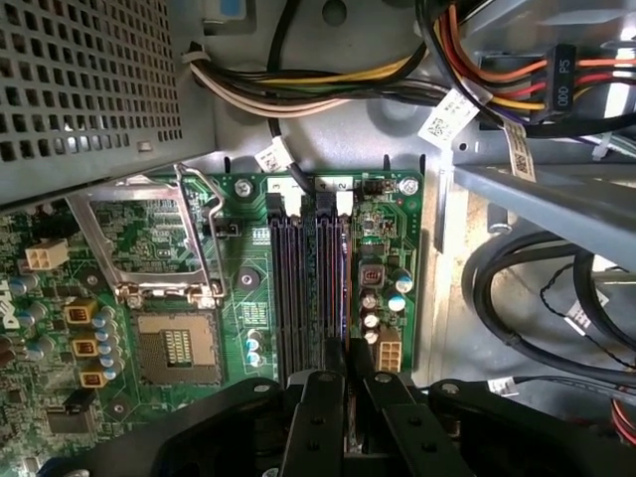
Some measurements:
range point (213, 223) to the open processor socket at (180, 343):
7.5 cm
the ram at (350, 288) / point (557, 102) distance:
10.7 cm
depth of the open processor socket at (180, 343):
19.7 cm
